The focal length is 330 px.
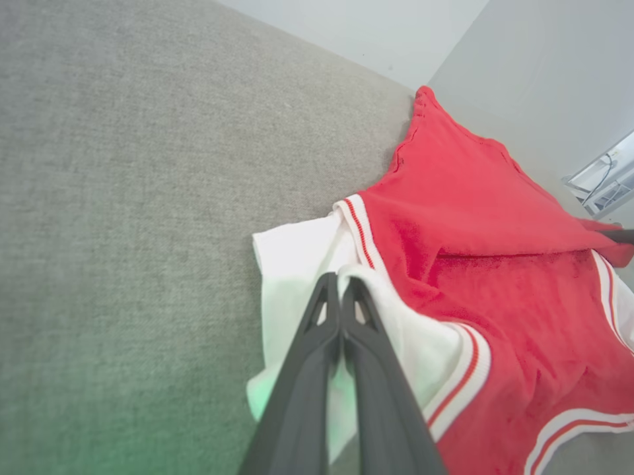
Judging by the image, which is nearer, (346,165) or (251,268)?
(251,268)

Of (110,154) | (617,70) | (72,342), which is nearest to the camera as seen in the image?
(72,342)

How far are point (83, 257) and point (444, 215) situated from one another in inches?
7.30

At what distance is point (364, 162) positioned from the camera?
0.216 meters

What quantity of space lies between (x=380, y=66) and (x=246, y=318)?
0.596 meters

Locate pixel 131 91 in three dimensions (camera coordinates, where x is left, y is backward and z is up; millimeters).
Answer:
(89, -160, 70)

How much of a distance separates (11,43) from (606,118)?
1180 millimetres

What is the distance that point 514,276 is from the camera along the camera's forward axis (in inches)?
9.08

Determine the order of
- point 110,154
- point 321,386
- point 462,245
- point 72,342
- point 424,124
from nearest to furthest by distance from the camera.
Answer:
point 321,386 < point 72,342 < point 110,154 < point 462,245 < point 424,124

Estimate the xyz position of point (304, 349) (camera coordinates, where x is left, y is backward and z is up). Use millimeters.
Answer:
(3, -72, -24)

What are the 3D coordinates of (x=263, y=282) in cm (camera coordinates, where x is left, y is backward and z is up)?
(2.1, -13.3, -1.8)

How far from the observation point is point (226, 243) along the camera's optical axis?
0.138 meters

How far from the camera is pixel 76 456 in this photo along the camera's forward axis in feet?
0.298

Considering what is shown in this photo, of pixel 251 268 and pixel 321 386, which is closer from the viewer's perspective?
pixel 321 386

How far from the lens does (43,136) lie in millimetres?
128

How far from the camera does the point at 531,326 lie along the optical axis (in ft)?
0.685

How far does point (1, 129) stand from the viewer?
0.404 ft

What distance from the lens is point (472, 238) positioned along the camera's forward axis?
0.665 feet

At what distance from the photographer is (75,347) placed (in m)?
0.101

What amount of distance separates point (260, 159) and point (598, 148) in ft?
3.838

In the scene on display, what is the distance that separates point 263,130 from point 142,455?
0.153 m

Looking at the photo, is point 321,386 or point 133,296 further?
point 133,296

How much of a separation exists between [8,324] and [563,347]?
0.282 meters
